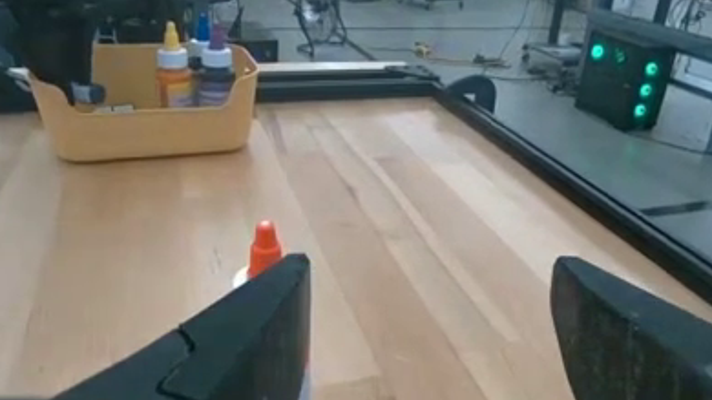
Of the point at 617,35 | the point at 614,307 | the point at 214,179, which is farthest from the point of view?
the point at 617,35

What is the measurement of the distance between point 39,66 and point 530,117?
132.07 inches

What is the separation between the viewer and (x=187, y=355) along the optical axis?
0.069m

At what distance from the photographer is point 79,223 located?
45.2 cm

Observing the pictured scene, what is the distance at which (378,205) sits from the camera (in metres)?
0.507

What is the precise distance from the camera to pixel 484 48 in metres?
4.407

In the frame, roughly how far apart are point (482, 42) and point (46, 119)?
4.306 m

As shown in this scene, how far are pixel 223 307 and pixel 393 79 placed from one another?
755mm

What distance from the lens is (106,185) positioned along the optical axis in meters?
0.516

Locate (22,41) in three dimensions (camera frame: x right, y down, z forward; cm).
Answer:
(-26.7, -12.8, 47.5)

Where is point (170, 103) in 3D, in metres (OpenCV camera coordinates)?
(-0.174, -0.092, 0.559)

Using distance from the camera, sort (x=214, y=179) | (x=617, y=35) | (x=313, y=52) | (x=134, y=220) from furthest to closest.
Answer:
(x=313, y=52) → (x=617, y=35) → (x=214, y=179) → (x=134, y=220)

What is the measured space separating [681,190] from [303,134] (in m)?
2.578

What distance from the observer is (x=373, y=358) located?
0.334m

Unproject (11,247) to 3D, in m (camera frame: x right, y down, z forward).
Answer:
(-0.241, 0.033, 0.419)

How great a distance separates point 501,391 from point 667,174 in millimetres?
2948

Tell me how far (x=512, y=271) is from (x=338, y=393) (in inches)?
6.89

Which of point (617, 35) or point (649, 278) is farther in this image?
point (617, 35)

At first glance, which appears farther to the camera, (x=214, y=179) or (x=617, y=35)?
(x=617, y=35)

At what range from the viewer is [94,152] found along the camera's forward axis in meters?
0.540

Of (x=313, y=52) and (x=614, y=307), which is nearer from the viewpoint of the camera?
(x=614, y=307)

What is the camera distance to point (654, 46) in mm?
3203

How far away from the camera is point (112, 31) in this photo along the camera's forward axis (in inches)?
25.36
